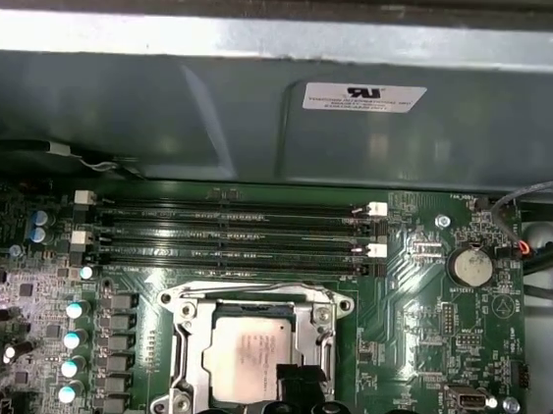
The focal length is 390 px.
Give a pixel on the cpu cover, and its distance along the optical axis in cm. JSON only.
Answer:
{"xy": [251, 294], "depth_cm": 20.2}

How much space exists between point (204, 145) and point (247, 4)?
0.316ft

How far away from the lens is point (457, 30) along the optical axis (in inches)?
2.56

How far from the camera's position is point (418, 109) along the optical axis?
110mm

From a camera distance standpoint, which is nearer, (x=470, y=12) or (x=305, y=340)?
(x=470, y=12)

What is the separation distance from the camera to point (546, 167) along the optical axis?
0.541 feet

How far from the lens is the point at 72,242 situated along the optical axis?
188mm

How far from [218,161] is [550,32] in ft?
0.45

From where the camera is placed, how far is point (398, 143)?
14.2 centimetres

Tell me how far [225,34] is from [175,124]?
0.250 feet

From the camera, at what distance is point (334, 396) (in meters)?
0.20

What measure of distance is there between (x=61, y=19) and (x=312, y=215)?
158mm

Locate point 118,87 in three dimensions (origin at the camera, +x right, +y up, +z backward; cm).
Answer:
(-4.5, 3.4, -11.1)

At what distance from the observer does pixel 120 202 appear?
20.6 cm

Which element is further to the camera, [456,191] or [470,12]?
[456,191]

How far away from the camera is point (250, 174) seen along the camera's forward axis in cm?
19.7

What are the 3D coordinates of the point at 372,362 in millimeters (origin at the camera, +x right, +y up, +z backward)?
(50, -81, -200)

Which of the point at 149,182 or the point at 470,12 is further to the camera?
the point at 149,182

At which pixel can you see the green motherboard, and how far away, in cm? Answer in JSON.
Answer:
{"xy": [427, 299], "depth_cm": 20.6}
